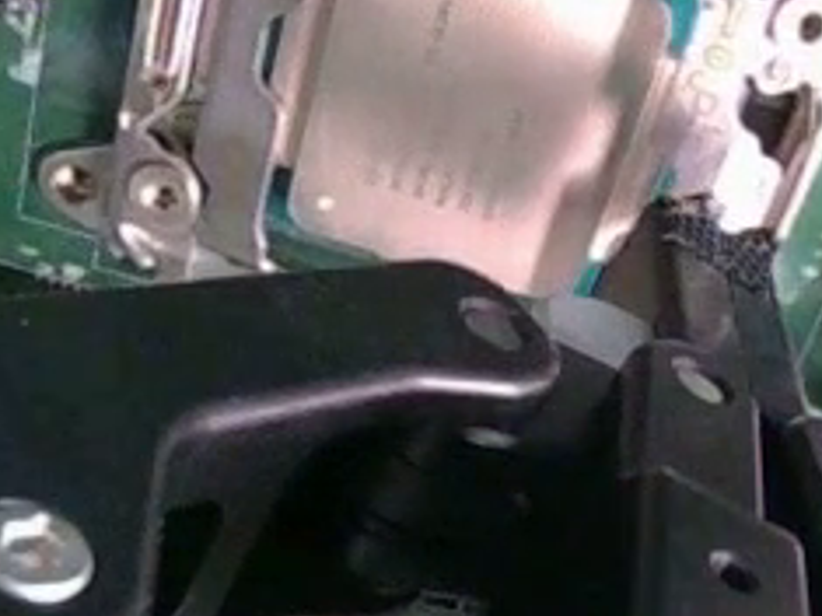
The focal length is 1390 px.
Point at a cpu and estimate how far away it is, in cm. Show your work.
Pixel: (463, 78)
Edge pixels: (309, 60), (650, 153)
Size in the image = sqrt((650 - 309)^2 + (153 - 60)^2) = 353 px
True size: about 4.2 cm
Depth = focal length * true size / size in the image = 1390 * 4.2 / 353 = 16.5 cm
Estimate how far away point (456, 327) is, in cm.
11.3
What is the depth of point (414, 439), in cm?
10.7
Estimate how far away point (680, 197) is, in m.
0.174
